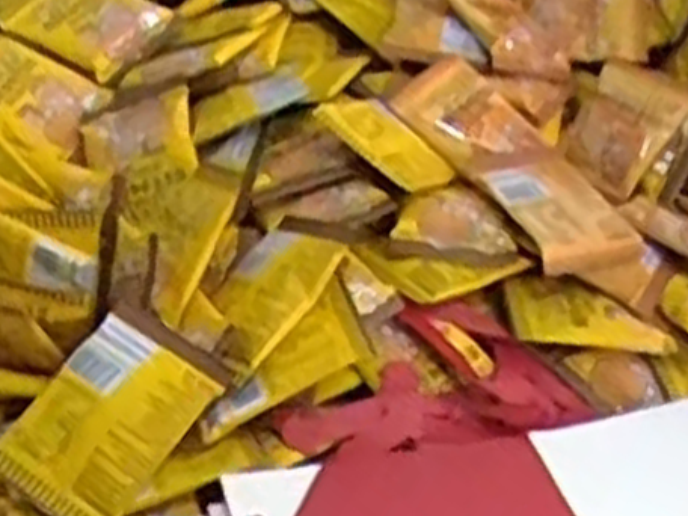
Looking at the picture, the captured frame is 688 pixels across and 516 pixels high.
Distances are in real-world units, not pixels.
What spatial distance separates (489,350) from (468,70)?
0.650 ft

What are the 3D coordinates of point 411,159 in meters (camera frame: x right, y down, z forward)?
(0.037, -0.054, 0.656)

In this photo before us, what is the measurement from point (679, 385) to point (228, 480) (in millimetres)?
249

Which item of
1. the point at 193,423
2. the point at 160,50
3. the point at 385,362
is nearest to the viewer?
the point at 193,423

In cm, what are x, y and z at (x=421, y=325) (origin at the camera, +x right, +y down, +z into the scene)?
(4.1, 3.6, 63.3)

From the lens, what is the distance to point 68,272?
58.2cm

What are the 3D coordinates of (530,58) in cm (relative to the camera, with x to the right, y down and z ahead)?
(11.8, -12.7, 75.1)

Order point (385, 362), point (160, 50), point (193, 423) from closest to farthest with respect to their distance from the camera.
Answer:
point (193, 423) < point (385, 362) < point (160, 50)

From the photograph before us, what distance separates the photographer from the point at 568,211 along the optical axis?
651 mm

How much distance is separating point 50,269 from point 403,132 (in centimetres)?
20.9

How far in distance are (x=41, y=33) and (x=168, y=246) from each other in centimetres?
20.2

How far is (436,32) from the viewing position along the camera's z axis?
75.1cm

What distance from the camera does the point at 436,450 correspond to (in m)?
0.57

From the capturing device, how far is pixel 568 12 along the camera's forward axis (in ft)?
2.60

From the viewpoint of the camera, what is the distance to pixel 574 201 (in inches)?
26.00

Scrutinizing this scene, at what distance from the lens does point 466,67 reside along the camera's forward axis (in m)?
0.74

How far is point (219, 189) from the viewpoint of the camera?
1.999 ft

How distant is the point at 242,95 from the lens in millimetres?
675

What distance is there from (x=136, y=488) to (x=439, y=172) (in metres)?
0.25

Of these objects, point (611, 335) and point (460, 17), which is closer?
point (611, 335)

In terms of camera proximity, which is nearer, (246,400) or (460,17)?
(246,400)

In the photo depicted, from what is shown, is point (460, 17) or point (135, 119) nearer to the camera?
point (135, 119)

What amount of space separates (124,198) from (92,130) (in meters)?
0.06
